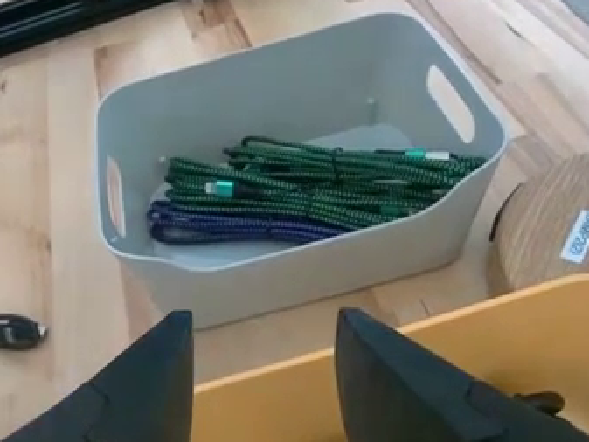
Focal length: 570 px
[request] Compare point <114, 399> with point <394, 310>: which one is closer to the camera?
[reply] Should be point <114, 399>.
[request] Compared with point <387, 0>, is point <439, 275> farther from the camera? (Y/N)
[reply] N
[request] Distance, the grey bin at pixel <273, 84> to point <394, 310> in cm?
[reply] Best guess: 15.5 cm.
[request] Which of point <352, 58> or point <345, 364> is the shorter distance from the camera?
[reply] The nearer one is point <345, 364>.
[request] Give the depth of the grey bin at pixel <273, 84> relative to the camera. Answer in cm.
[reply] It's about 35.5 cm away.
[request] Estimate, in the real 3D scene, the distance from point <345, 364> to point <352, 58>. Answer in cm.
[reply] ~29.0 cm
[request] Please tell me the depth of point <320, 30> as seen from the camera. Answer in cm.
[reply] Looks like 34.2 cm.
